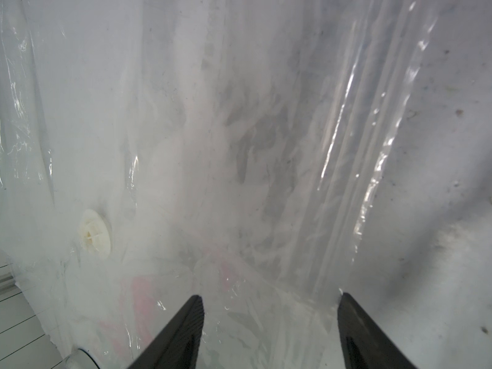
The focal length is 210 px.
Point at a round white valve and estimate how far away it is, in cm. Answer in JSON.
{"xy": [94, 233], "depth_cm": 22.2}
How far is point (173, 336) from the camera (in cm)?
6.8
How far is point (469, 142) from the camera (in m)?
0.074
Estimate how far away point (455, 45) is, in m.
0.071
